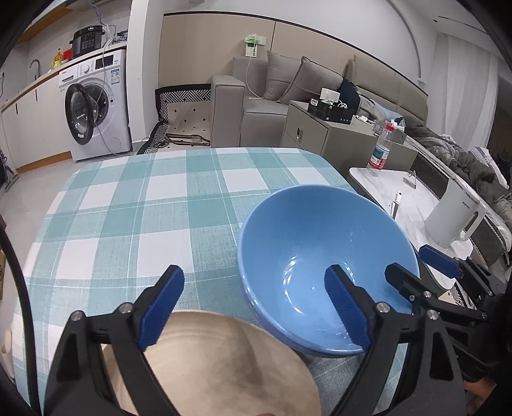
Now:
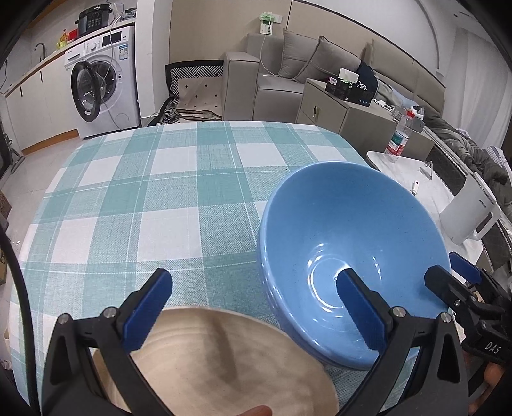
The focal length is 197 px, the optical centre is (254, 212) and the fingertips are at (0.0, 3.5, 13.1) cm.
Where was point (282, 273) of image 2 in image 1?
[261, 283]
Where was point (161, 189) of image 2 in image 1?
[156, 213]
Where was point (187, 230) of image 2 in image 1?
[180, 249]
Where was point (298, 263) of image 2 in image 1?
[275, 273]
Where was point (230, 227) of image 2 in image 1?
[218, 245]
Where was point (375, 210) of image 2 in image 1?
[345, 225]
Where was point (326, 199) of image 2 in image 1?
[299, 219]
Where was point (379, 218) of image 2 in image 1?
[349, 231]
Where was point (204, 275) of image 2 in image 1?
[196, 287]
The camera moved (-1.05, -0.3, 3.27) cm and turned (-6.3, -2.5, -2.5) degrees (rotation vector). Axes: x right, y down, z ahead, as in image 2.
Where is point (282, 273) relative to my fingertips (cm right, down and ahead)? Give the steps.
In image 1: (261, 283)
Lens distortion: too large to triangulate
Estimated depth: about 14.6 cm
Right of the camera: about 2.2 cm
Down from the camera: about 4.7 cm
From the fingertips = (right, down, depth) - fingertips = (2.2, 4.7, 14.6) - (0.0, 3.5, 13.1) = (2.2, 1.2, 1.5) cm
Between the fingers? maybe
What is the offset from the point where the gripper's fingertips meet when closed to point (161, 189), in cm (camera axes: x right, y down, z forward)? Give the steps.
In image 1: (156, 213)
Lens distortion: small
Without the rotation = (156, 213) rotated by (6.3, 2.5, 2.5) degrees = (166, 187)
Shift in x = 166 - 161 = 5 px, too small to triangulate
Estimated depth: about 25.7 cm
Right of the camera: about -13.3 cm
Down from the camera: about -3.3 cm
From the fingertips = (right, down, depth) - fingertips = (-13.3, -3.3, 25.7) - (0.0, 3.5, 13.1) = (-13.3, -6.8, 12.6) cm
Between the fingers? no
